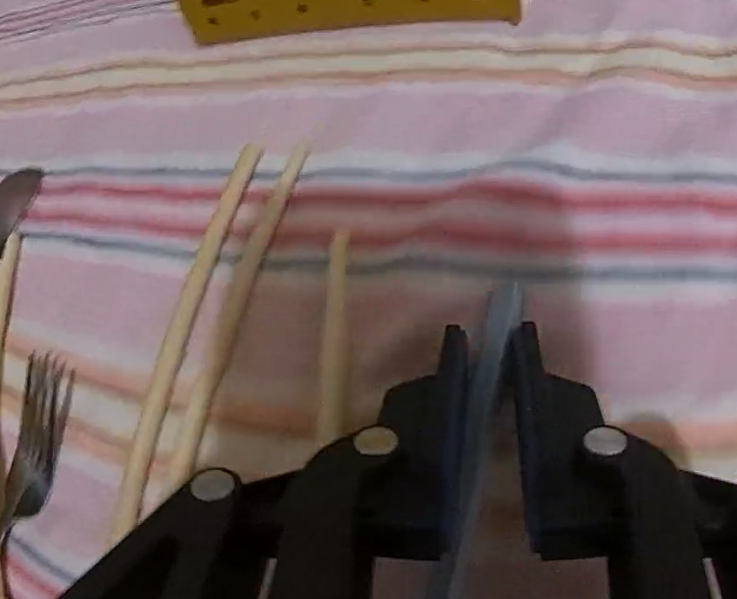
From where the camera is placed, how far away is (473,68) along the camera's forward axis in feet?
0.56

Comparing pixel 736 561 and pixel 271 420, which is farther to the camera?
pixel 271 420

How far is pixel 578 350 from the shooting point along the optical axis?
120mm

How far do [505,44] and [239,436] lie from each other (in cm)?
15.6

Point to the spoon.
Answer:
(10, 198)

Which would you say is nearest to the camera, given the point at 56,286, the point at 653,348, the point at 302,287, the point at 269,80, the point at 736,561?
the point at 736,561

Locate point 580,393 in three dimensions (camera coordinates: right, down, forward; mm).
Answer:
(37, 18, 90)

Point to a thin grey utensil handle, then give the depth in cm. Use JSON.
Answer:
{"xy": [485, 394], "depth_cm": 11.2}

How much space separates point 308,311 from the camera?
14.3 cm

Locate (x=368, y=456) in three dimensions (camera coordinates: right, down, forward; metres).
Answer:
(-0.001, 0.024, 0.080)

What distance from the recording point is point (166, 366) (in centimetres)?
14.7

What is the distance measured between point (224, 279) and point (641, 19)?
174 mm

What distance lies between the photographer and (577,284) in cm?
12.7

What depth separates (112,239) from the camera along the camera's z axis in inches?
6.90

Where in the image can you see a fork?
(41,429)

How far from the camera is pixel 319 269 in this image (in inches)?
5.81

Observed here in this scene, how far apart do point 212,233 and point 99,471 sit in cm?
8.1

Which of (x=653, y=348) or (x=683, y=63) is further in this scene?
(x=683, y=63)

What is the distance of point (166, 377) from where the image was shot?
0.14 metres

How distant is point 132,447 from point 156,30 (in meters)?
0.20
